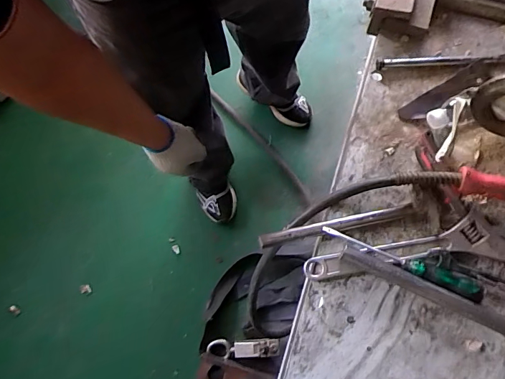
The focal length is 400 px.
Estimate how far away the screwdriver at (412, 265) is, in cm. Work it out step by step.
Edges: (324, 227), (482, 297)
True size parallel to the image plane ~ 28.0 cm
Apparent size = sqrt((482 - 324)**2 + (297 - 227)**2) = 173 px
Depth = focal length * true size / apparent size = 400 * 28.0 / 173 = 64.7 cm
